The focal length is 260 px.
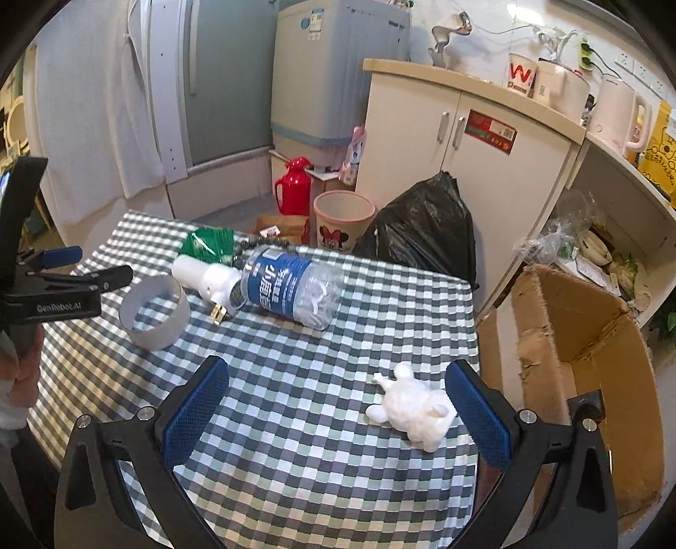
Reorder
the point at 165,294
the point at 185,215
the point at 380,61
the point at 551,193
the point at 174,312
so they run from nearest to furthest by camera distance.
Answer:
the point at 174,312
the point at 165,294
the point at 551,193
the point at 380,61
the point at 185,215

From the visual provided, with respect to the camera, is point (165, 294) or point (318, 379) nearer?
point (318, 379)

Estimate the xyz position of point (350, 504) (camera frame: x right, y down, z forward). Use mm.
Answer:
(10, 164, 142)

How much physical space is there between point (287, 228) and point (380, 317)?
24.21 inches

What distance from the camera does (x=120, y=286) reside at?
0.152 metres

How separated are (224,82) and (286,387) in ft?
4.210

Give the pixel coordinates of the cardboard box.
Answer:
[591,338]

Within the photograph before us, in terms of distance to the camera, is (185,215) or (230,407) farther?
(185,215)

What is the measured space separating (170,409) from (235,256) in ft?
0.864

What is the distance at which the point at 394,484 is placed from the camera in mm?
154

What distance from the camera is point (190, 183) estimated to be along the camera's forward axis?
1.079 m

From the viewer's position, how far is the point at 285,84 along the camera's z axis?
34.70 inches

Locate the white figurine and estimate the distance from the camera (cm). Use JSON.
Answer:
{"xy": [409, 406], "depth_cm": 17.2}

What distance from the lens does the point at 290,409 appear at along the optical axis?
0.640 feet

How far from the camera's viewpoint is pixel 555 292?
8.02 inches

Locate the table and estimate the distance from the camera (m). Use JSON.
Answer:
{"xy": [295, 464], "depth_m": 0.162}

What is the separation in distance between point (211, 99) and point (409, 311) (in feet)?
4.076

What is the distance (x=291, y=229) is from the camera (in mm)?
803

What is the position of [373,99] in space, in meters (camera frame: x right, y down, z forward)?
(0.124, -0.648, 0.748)

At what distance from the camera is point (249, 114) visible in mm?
1039
